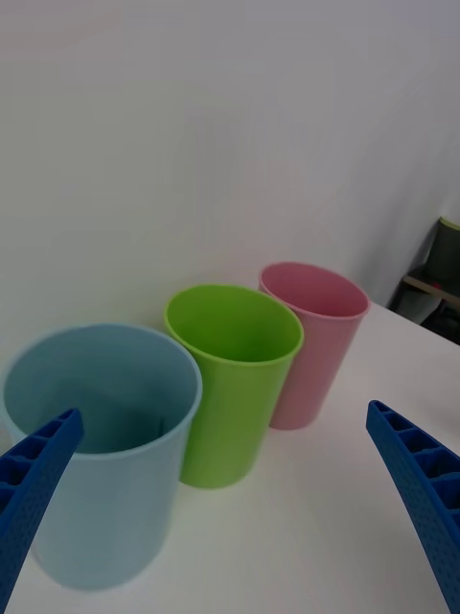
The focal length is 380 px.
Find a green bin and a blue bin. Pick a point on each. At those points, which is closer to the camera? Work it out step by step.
Green bin: at (231, 413), depth ≈ 40.5 cm
Blue bin: at (96, 499), depth ≈ 28.7 cm
Compare the depths: 28.7 < 40.5
Answer: blue bin
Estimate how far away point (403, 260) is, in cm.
132.6
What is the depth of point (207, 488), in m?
0.474
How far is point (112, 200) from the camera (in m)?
0.445
